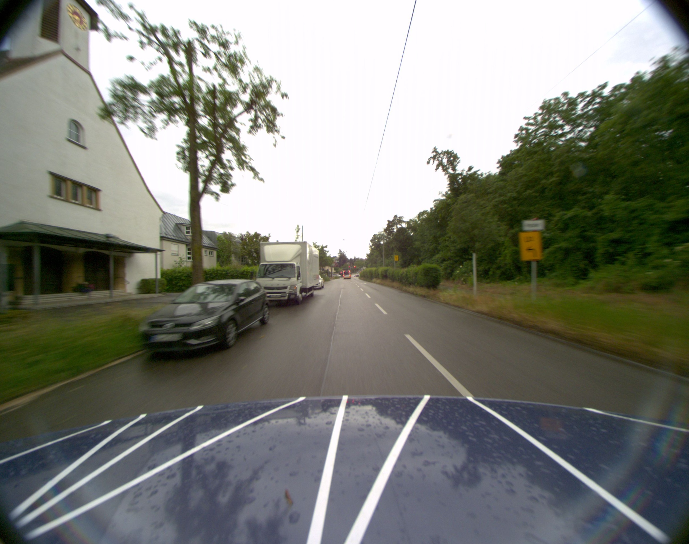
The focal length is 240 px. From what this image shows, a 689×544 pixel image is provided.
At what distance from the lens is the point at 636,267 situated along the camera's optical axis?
34.0 ft

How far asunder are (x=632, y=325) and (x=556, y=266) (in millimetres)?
14293

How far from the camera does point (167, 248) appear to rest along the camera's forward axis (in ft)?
86.1

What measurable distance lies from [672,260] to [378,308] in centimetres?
1047

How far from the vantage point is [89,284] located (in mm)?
14167

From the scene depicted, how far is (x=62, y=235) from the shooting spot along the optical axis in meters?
12.4

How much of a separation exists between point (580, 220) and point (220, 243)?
36.7 meters

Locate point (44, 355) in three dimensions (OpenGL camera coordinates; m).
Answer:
(-4.97, -1.33, -3.99)

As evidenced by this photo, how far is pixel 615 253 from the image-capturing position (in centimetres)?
1209

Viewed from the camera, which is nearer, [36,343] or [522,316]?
[36,343]

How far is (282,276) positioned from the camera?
12667 millimetres

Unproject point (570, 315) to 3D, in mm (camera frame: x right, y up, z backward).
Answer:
(5196, -938, -5610)

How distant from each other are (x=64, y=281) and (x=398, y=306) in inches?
689

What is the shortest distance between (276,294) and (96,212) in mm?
12644

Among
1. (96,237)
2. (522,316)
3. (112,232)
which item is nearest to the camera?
(522,316)

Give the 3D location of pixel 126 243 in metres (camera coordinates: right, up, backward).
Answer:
(-14.22, 2.04, -15.69)

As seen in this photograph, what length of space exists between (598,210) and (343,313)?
15.1 m

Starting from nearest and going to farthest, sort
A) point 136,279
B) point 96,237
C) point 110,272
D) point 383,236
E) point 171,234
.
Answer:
point 110,272 → point 96,237 → point 136,279 → point 171,234 → point 383,236

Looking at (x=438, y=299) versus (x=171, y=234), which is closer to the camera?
(x=438, y=299)

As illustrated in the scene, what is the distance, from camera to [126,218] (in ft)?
53.1

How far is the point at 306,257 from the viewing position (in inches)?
513

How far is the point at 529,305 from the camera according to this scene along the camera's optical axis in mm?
6951

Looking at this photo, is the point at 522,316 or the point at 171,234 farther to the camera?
the point at 171,234
